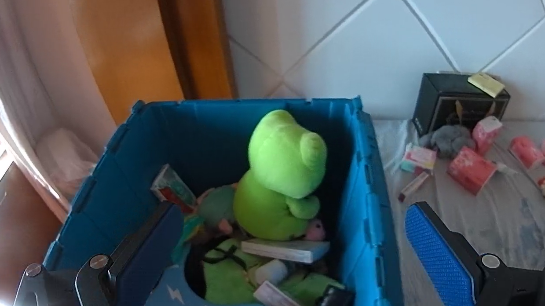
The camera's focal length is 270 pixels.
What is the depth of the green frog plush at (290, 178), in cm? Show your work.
Real span ≈ 10.2 cm
Endpoints: (250, 168), (317, 186)
Span in the image = sqrt((317 - 250)^2 + (186 - 168)^2) = 69 px
Distance from the camera = focal length * real span / span in the image = 270 * 10.2 / 69 = 39.9 cm
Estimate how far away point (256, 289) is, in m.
0.326
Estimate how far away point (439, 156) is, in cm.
71.6
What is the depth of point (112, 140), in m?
0.367
